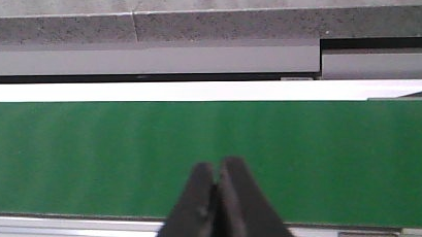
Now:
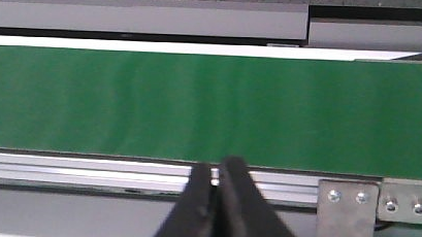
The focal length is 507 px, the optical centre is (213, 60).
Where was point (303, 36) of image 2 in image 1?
[317, 68]
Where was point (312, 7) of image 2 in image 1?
[323, 41]
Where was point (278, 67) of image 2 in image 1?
[292, 110]
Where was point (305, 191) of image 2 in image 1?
out of view
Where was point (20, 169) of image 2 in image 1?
[45, 232]
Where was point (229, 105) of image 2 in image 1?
[245, 155]
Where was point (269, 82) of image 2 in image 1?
[284, 128]
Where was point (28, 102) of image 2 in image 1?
[50, 162]
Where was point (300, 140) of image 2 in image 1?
[318, 191]
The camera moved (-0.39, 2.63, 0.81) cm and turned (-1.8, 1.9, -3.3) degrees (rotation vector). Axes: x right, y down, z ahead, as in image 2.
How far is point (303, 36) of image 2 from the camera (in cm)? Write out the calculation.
Same point in image 1: (317, 68)
Lens distortion: small
With the camera's turn undone = (317, 68) rotated by (1.8, -1.9, 3.3) degrees = (299, 58)
Shift in y = 58 − 36 = 22 px
Pixels from centre = 58 − 60 = -2 px
Depth = (focal length × move down − pixels from centre × move ahead) ÷ shift = (507 × 2.63 − (-2) × 0.81) ÷ 22 = (1333.41 − (-1.62)) ÷ 22 = 1335.03 ÷ 22 = 60.7 cm
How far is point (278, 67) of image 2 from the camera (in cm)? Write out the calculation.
Same point in image 1: (292, 110)
Lens distortion: small
With the camera's turn undone = (292, 110) rotated by (1.8, -1.9, 3.3) degrees = (272, 98)
Shift in y = 98 − 67 = 31 px
Pixels from centre = 98 − 60 = 38 px
Depth = (focal length × move down − pixels from centre × move ahead) ÷ shift = (507 × 2.63 − 38 × 0.81) ÷ 31 = (1333.41 − 30.78) ÷ 31 = 1302.63 ÷ 31 = 42.0 cm
